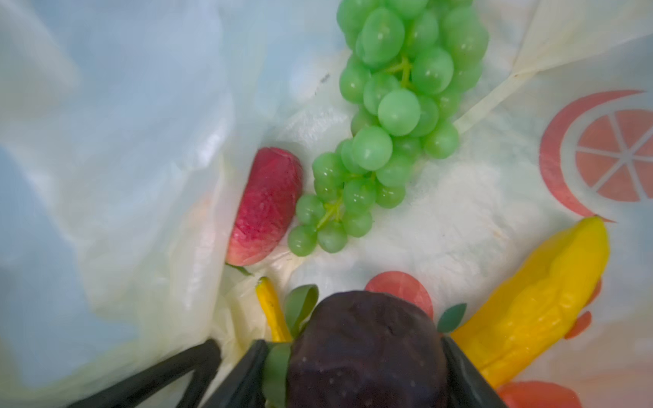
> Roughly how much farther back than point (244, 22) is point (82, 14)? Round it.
0.05 m
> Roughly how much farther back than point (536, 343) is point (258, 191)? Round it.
0.05 m
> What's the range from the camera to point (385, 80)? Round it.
0.12 m
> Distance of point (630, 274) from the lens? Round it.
0.12 m
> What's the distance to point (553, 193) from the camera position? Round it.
0.13 m
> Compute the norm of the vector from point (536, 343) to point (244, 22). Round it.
0.26 m
